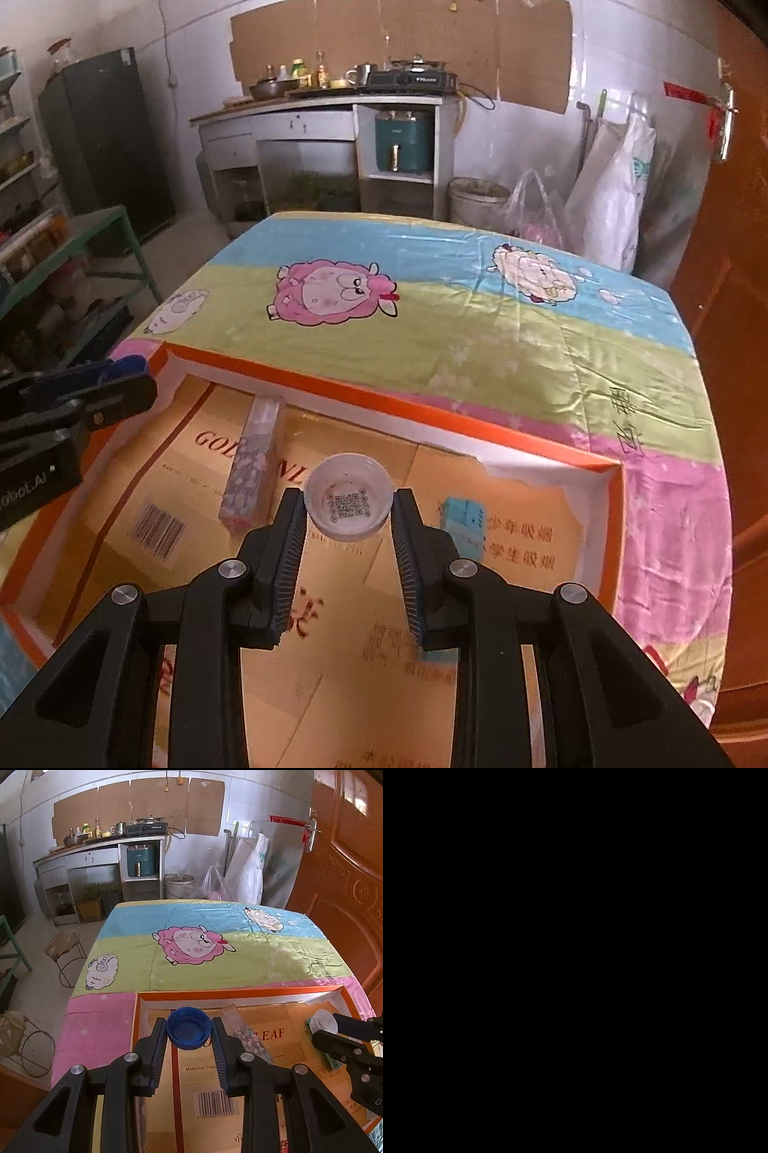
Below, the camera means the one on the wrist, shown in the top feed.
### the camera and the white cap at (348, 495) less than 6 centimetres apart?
No

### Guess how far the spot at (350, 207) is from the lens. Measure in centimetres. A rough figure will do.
Estimated at 154 centimetres.

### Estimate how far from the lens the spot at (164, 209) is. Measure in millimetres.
Roughly 2079 millimetres from the viewpoint.

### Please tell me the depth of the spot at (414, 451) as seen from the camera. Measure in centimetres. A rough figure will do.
20 centimetres or so.

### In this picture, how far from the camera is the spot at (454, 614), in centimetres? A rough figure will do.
Roughly 6 centimetres from the viewpoint.

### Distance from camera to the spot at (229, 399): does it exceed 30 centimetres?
No

